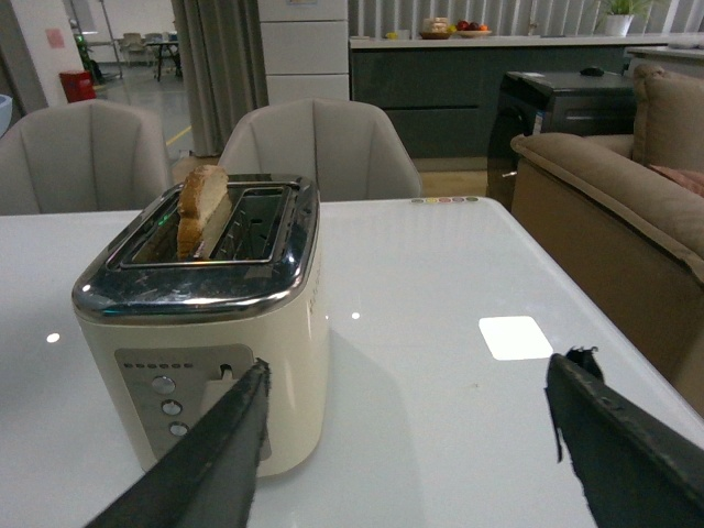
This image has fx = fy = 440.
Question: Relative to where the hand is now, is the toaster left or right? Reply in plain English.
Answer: For alignment with the toaster, the direction of travel is left.

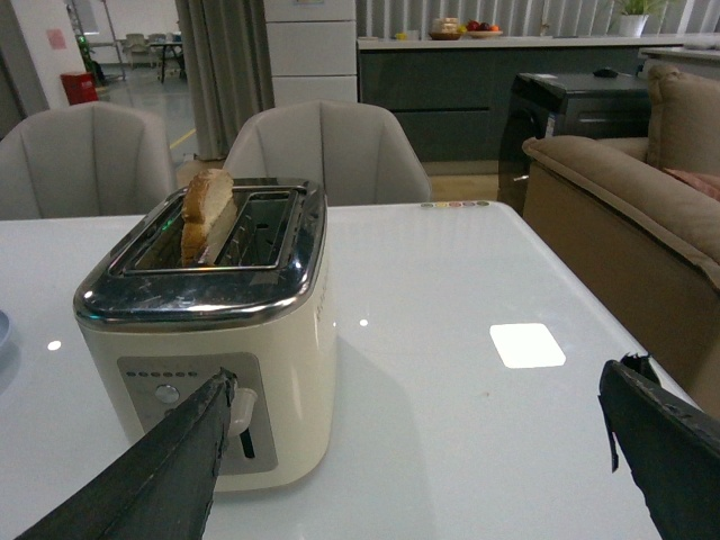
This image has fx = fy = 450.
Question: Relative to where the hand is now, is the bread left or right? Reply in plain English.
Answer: For alignment with the bread, the direction of travel is left.

